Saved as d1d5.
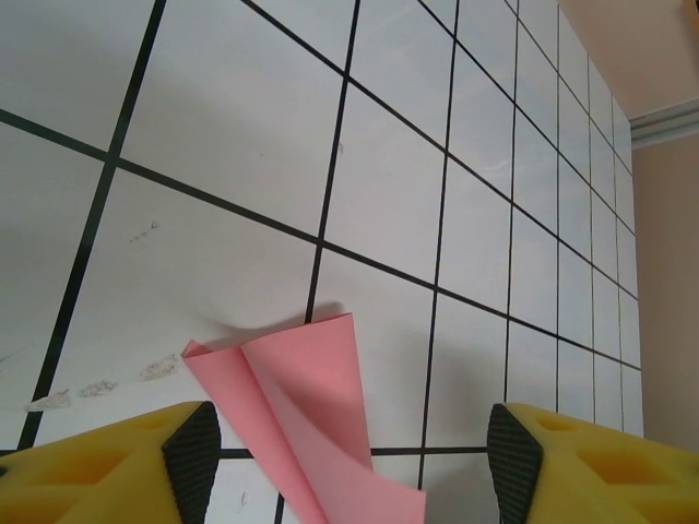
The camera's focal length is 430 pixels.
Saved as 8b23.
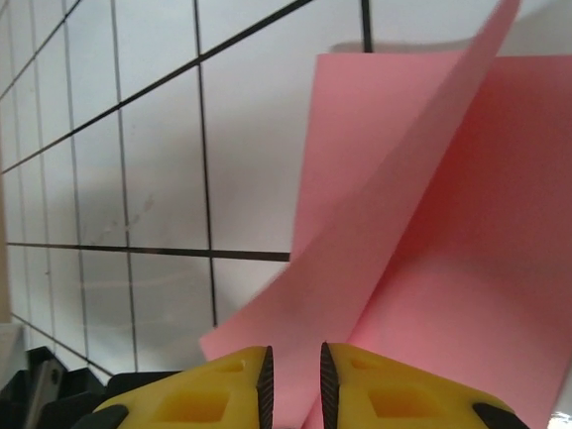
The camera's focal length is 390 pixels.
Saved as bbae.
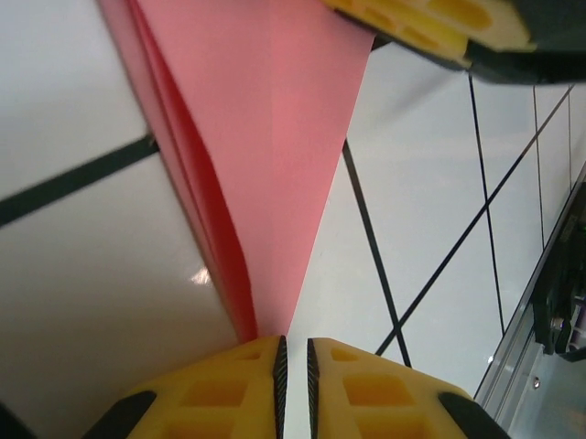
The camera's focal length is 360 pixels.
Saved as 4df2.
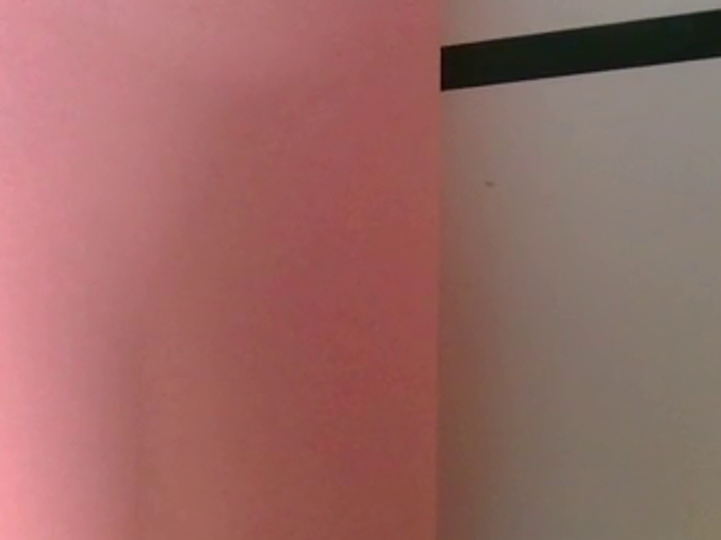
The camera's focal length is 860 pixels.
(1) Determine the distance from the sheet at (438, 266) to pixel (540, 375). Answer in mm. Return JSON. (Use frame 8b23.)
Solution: {"value_mm": 38}
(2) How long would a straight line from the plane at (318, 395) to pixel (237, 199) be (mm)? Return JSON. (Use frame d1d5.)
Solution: {"value_mm": 100}
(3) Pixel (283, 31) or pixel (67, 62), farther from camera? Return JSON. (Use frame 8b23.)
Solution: {"value": "pixel (67, 62)"}
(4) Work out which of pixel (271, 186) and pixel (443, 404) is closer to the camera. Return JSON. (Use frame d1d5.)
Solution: {"value": "pixel (271, 186)"}
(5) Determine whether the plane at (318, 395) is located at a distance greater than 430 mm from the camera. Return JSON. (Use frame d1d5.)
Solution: {"value": false}
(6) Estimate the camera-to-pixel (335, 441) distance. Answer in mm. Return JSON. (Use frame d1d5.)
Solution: {"value_mm": 211}
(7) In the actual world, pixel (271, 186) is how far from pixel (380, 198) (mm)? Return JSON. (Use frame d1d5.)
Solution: {"value_mm": 76}
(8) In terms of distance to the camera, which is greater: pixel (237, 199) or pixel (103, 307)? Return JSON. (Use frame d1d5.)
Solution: {"value": "pixel (237, 199)"}
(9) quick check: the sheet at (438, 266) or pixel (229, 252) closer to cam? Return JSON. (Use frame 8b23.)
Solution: {"value": "sheet at (438, 266)"}
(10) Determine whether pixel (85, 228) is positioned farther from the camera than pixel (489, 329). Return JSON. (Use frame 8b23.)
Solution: {"value": true}
